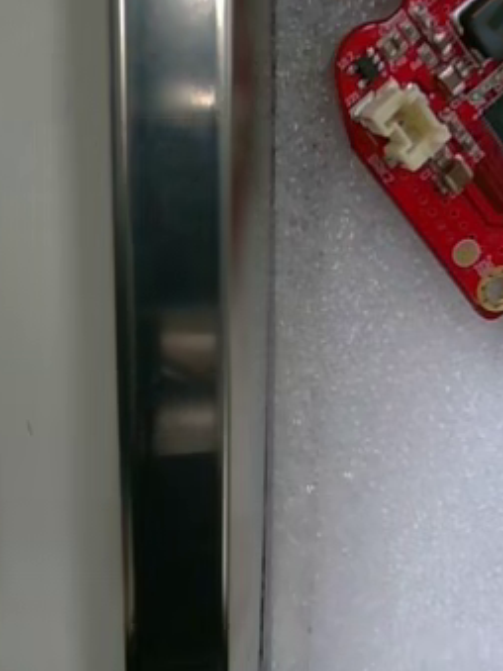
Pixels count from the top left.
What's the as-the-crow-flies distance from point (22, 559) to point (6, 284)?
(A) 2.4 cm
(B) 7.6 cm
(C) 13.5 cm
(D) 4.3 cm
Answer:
(D) 4.3 cm
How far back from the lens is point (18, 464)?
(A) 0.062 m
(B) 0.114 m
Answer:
(B) 0.114 m
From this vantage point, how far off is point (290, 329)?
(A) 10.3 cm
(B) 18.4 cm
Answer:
(A) 10.3 cm
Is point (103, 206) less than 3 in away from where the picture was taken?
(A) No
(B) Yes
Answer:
(A) No
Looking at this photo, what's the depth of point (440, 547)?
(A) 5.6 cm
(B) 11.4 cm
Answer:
(B) 11.4 cm
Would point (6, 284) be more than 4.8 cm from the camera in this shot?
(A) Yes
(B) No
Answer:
(A) Yes
